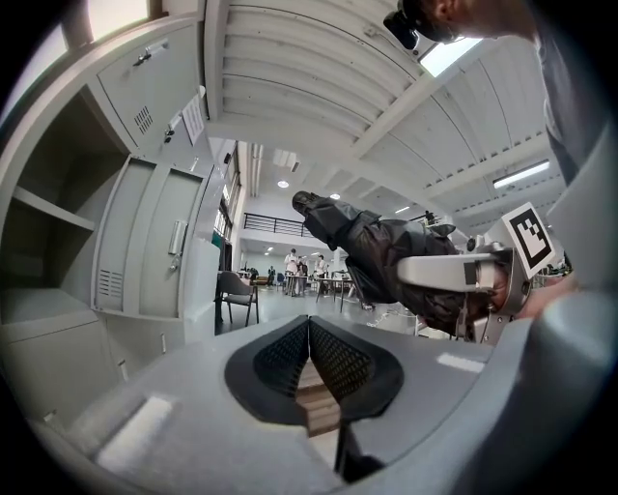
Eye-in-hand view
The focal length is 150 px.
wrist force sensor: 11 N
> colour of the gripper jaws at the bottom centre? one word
Black
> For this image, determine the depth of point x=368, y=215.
It's about 17.2 centimetres away.
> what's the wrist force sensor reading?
The wrist force sensor reads 11 N.
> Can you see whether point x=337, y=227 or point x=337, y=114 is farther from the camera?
Point x=337, y=114 is further.
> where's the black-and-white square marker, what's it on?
on the other gripper
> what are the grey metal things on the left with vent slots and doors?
lockers
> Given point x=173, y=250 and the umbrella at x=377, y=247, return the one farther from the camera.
point x=173, y=250
